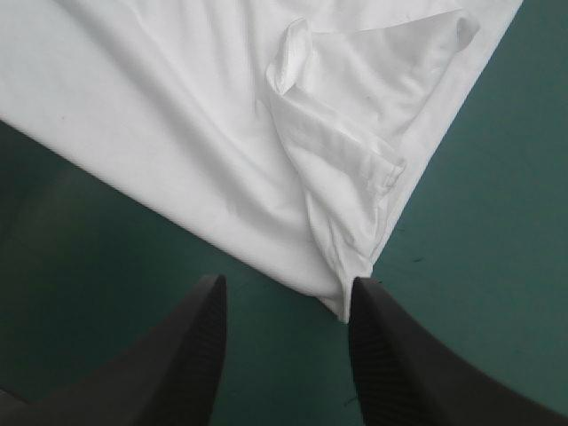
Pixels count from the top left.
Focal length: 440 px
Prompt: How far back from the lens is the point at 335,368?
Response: 30.2 cm

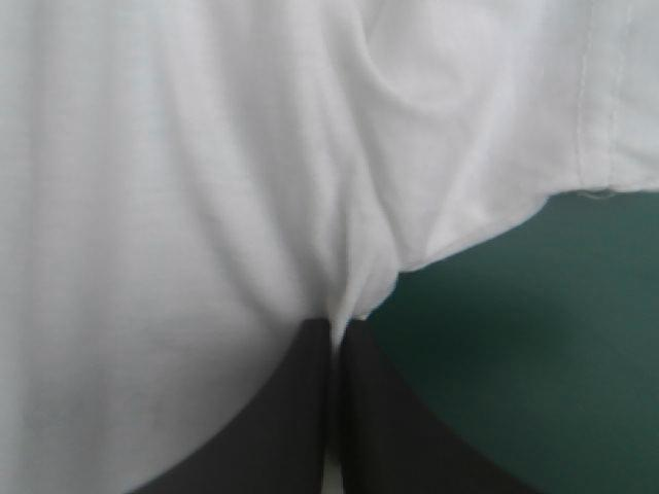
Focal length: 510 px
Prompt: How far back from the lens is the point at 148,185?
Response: 11.7 cm

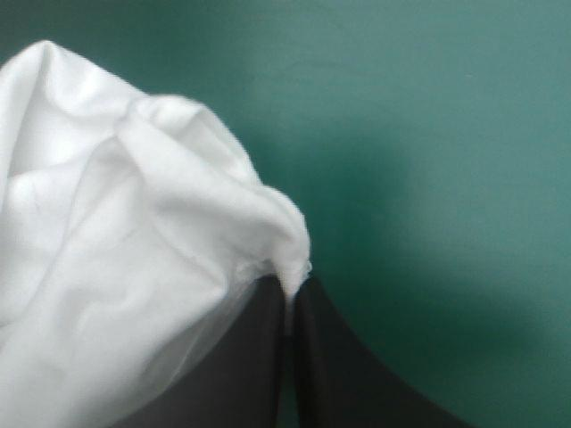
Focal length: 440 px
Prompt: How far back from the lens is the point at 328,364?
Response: 7.8 cm

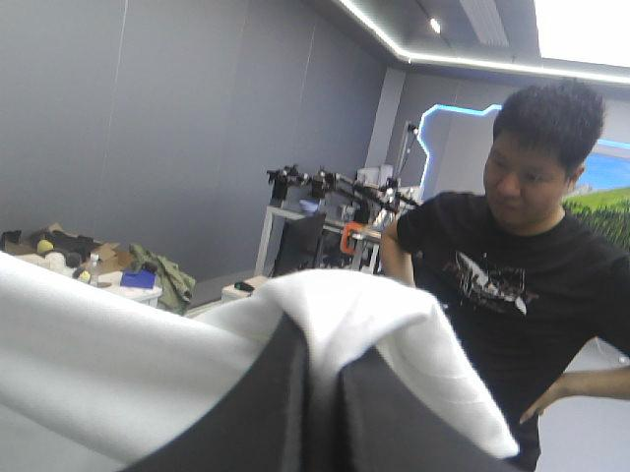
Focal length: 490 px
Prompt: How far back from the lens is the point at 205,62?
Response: 325.8 cm

